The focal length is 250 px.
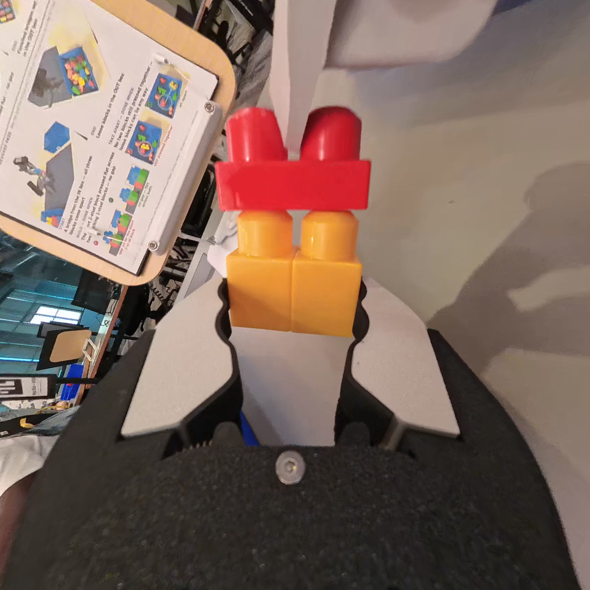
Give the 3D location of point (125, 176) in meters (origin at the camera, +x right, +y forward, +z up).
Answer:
(-0.226, 0.329, 0.157)

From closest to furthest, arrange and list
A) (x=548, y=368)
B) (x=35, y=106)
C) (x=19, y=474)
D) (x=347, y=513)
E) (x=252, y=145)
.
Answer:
(x=347, y=513) → (x=252, y=145) → (x=548, y=368) → (x=35, y=106) → (x=19, y=474)

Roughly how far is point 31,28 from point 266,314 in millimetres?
475

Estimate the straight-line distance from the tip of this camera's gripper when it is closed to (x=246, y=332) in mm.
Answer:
229

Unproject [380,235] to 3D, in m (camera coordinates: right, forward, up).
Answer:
(0.078, 0.227, 0.055)

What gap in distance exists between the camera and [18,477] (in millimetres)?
796

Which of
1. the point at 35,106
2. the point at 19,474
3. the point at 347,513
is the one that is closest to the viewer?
the point at 347,513

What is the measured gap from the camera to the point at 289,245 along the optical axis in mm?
117

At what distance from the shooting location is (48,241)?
1.118 feet

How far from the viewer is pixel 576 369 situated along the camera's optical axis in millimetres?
119

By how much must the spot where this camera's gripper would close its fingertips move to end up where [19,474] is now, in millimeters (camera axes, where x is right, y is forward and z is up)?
(-887, 655, -589)

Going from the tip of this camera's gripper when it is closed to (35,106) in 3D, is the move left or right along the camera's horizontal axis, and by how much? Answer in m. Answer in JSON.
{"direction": "left", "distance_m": 0.322}

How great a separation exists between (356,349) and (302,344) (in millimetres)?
186

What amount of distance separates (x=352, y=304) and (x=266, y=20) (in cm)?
326.1

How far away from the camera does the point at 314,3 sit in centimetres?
6.4

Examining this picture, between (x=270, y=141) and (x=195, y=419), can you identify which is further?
(x=270, y=141)

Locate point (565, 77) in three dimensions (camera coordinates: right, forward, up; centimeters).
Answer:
(16.8, 15.3, 13.5)

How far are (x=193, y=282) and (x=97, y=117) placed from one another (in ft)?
1.125

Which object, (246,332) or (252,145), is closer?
(252,145)

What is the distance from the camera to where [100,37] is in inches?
11.85

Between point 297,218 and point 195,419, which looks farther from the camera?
point 297,218

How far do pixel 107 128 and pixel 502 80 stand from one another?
419 mm

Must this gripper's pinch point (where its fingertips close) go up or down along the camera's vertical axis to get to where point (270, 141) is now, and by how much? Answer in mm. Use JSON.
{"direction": "up", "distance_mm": 52}

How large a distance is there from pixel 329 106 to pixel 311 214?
0.040 meters

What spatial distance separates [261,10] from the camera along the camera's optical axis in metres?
2.283

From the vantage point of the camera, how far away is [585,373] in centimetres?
11.7

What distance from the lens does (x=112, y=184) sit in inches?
13.02
